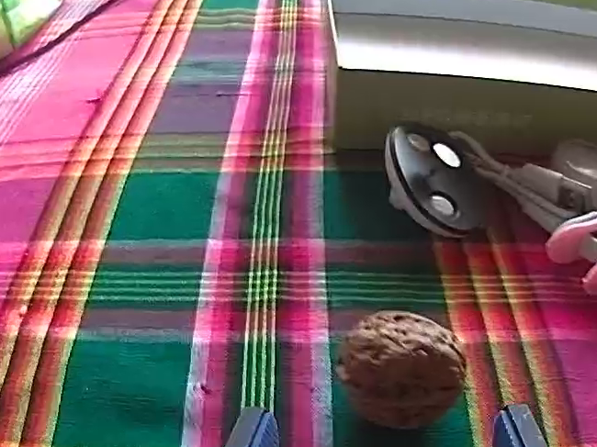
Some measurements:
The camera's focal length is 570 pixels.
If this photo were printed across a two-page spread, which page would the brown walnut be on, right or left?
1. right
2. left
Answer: 1
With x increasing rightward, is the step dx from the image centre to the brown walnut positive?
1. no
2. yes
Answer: 2
